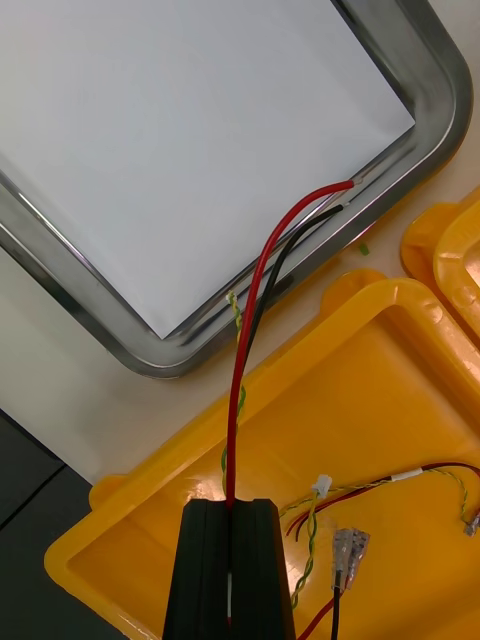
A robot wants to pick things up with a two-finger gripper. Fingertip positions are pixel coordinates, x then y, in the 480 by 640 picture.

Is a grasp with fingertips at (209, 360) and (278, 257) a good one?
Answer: Yes

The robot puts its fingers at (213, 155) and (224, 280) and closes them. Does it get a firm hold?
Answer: No

